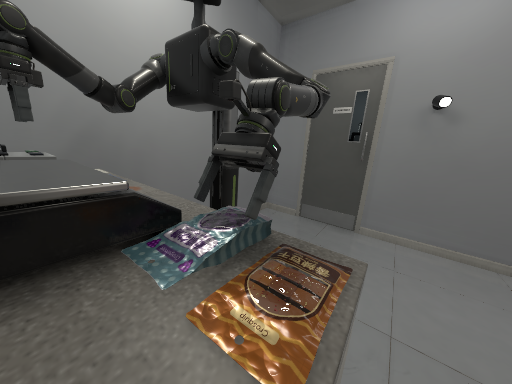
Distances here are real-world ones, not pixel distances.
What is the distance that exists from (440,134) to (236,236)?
258.4 centimetres

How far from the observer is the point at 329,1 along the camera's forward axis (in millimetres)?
2208

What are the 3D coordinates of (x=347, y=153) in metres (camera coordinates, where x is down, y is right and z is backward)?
(-0.494, 1.173, -2.456)

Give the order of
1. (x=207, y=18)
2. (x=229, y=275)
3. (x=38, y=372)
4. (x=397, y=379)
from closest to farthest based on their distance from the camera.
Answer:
(x=38, y=372) → (x=229, y=275) → (x=397, y=379) → (x=207, y=18)

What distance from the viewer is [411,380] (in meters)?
0.909

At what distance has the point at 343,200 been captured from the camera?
2572mm

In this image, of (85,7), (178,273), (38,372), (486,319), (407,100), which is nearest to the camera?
(38,372)

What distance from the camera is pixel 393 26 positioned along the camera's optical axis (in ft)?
6.601

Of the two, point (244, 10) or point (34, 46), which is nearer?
point (34, 46)

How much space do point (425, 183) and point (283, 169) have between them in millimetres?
1714

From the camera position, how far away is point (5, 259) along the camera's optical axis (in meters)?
0.192

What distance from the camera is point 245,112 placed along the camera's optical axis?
12.04 inches

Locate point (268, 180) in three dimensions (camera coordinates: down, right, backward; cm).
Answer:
(-1.7, 1.9, -28.4)

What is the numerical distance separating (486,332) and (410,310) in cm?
39.3

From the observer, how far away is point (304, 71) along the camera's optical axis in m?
2.616

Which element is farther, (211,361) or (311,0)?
(311,0)

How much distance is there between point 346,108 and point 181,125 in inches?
77.23

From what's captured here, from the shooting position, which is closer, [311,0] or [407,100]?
[407,100]

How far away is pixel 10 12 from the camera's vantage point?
1.374 feet

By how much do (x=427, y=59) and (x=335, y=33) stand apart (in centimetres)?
105.0

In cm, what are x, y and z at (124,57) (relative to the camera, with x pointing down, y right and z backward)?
(-94.8, -92.7, -135.0)

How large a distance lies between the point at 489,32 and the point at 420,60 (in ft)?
1.493

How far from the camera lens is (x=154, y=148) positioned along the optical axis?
163.1cm
